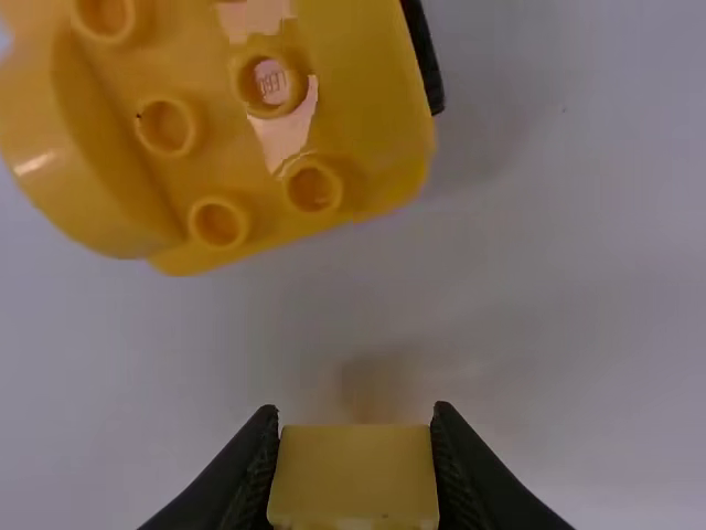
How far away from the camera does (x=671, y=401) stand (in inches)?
4.06

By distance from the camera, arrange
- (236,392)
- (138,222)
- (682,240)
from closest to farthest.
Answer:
(138,222), (682,240), (236,392)

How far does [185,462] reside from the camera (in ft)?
0.408

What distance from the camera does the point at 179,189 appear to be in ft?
0.214

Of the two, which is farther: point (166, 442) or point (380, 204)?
point (166, 442)

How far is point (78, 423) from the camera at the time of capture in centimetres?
12.1

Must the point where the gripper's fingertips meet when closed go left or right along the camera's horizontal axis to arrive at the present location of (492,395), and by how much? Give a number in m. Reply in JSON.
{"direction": "right", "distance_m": 0.033}

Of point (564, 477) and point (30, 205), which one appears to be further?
point (564, 477)

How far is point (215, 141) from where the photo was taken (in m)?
0.062

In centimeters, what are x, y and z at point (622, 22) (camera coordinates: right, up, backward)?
(4.4, 4.1, -7.1)

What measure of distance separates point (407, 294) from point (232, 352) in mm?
45

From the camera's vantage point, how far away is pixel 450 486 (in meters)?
0.074

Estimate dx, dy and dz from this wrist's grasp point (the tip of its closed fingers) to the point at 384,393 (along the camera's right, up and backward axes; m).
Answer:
(0.007, 0.004, -0.013)

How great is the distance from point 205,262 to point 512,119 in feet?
0.197

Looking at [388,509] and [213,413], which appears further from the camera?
[213,413]

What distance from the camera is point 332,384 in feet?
0.354

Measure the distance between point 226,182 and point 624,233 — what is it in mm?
77

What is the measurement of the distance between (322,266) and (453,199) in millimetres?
31

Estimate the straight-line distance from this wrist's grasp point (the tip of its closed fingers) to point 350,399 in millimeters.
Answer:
15

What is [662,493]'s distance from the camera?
4.59 inches

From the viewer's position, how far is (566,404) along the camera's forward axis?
0.106 m

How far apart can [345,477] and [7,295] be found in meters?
0.091

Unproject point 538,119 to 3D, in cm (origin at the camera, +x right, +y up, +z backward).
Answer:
(3.4, 2.7, -7.8)

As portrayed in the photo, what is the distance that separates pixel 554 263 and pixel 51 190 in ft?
0.290

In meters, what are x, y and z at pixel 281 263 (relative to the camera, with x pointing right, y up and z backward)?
(-0.016, 0.001, -0.094)

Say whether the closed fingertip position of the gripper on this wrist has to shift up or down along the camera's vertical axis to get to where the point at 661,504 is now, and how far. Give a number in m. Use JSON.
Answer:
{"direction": "down", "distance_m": 0.030}

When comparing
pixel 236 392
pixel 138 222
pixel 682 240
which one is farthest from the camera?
pixel 236 392
